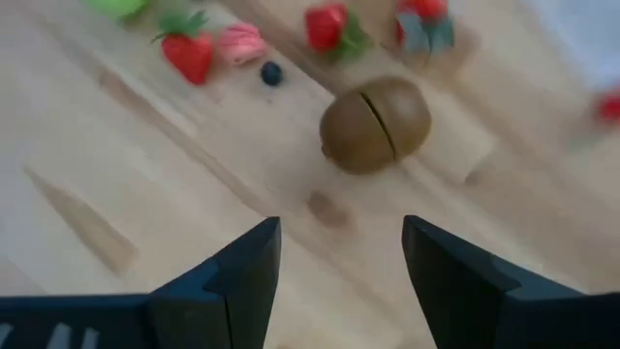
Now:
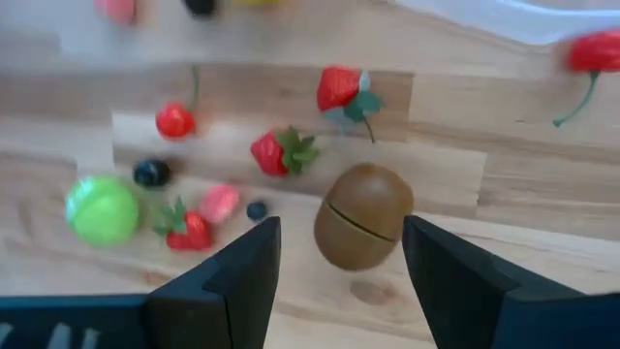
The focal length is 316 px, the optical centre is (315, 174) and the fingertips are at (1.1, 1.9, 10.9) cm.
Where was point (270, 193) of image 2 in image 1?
[291, 66]
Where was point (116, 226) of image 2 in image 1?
out of view
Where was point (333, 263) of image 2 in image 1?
[328, 150]
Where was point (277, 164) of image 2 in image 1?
[332, 36]
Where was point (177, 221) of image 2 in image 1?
[189, 28]
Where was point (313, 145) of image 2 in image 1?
[368, 41]
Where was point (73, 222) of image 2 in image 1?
out of view
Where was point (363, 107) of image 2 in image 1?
[439, 32]
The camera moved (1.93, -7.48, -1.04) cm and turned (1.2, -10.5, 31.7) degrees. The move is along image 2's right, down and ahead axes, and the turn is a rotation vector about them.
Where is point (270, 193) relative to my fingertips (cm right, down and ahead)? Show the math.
Match in image 1: (291, 66)
Lens distortion: small
Corrected for the turn = (291, 66) rotated by (-1.2, 10.5, -31.7) degrees = (296, 87)
Parallax in y = 87 - 193 = -106 px
Pixels from centre = 87 - 174 = -87 px
Depth = (focal length × move down - pixels from centre × move ahead) / parallax = (316 × (-7.48) - (-87) × (-1.04)) / (-106) = (-2363.68 - 90.48) / (-106) = -2454.16 / (-106) = 23.2 cm
Right of the camera = (x - centre x) × depth / focal length = (270 - 315) × 23.2 / 316 = -3.3 cm
Down from the camera = (y - centre y) × depth / focal length = (193 - 174) × 23.2 / 316 = 1.4 cm
From the fingertips = (right, down, depth) - fingertips = (-3.3, 1.4, 23.2) - (1.1, 1.9, 10.9) = (-4.4, -0.5, 12.3) cm
Between the fingers? no
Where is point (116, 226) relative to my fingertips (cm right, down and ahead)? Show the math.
Match in image 1: out of view, so can't triangulate
Depth ≈ 23.2 cm
Right of the camera ≈ -14.8 cm
Down from the camera ≈ 3.8 cm
From the fingertips = (right, down, depth) - fingertips = (-14.8, 3.8, 23.2) - (1.1, 1.9, 10.9) = (-15.9, 1.9, 12.3) cm
Between the fingers? no
